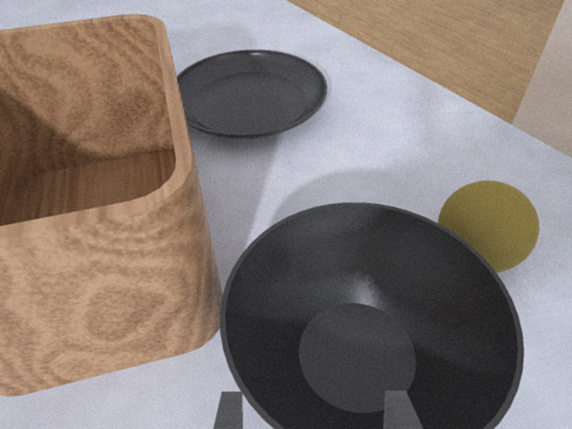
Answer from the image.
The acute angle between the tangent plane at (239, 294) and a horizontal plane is 62 degrees.
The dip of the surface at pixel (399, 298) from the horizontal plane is 48 degrees.
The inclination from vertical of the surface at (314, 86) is 54 degrees.
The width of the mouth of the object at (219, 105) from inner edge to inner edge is 0.17 meters.
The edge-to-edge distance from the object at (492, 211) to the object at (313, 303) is 0.02 meters.
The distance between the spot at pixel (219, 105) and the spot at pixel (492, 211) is 0.31 meters.
